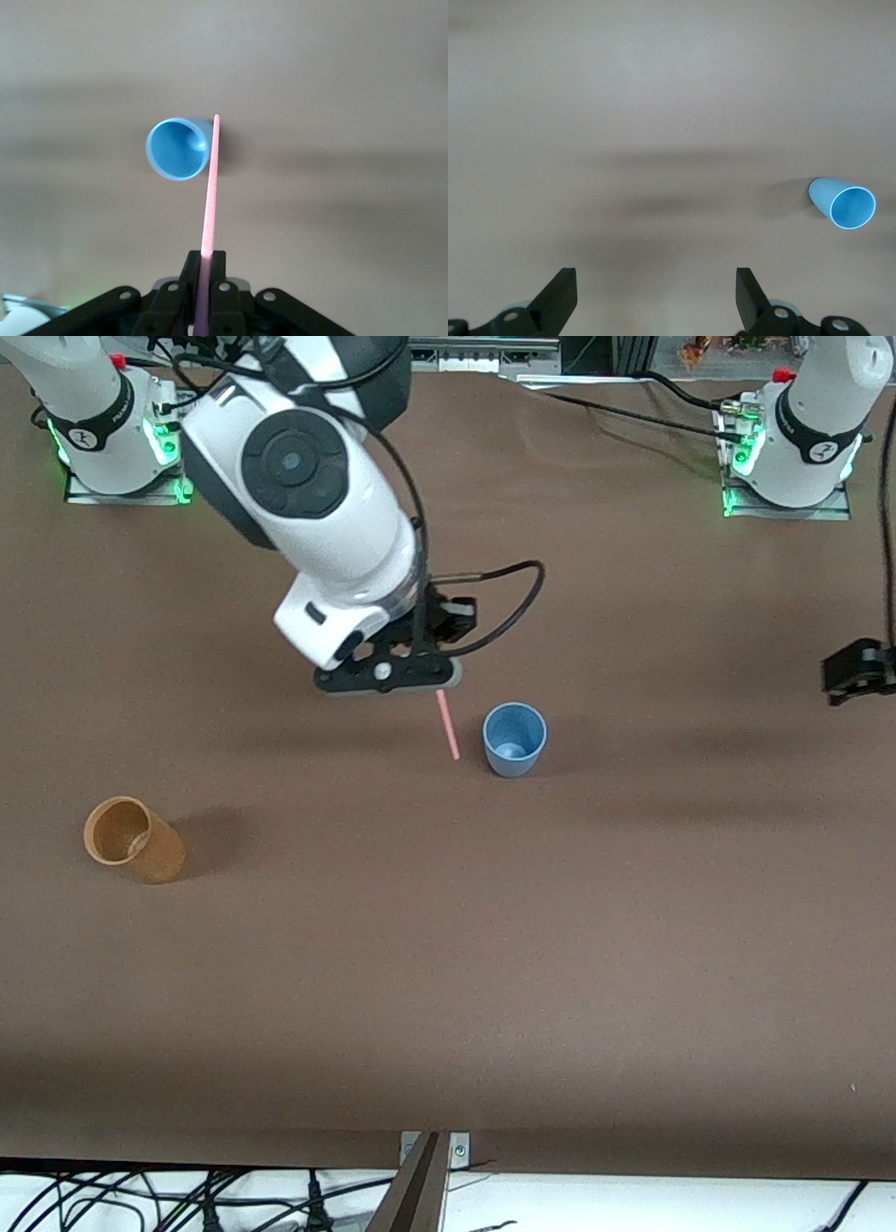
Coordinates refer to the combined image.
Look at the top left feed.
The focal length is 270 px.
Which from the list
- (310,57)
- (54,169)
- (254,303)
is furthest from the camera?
(54,169)

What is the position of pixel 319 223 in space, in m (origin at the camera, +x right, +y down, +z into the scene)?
(0.152, 0.088, 0.436)

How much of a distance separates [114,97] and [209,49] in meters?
0.177

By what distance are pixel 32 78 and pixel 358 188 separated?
570 millimetres

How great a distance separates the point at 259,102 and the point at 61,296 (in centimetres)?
60.2

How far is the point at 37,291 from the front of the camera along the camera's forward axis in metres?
0.611

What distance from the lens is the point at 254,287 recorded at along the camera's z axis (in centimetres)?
49.7

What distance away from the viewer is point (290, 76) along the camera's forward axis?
38.2 centimetres

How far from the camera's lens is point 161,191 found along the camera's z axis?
0.476m

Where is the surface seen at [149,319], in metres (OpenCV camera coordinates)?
(-0.026, 0.051, 0.091)

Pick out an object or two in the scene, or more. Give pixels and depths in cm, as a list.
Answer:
- blue cup (178, 149): 40.6 cm
- chopstick (211, 190): 20.7 cm

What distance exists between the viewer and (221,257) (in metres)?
0.149

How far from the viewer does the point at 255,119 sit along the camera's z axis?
409 mm

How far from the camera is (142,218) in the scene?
0.500 metres

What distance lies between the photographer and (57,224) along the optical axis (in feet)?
1.785

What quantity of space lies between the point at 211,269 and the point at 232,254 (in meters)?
0.365

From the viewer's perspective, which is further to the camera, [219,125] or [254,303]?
[219,125]

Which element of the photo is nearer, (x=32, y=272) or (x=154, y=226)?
(x=154, y=226)
